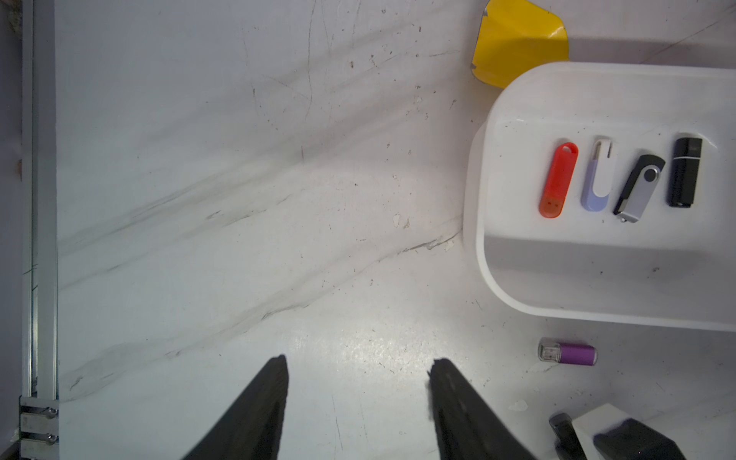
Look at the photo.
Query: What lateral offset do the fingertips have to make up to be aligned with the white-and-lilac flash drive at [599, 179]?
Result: From here, 211 mm right.
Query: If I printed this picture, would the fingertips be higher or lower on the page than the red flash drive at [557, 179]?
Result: The fingertips are lower in the picture.
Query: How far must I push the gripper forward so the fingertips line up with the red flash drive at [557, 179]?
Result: Still 164 mm.
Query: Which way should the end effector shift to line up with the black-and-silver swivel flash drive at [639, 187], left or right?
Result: Right.
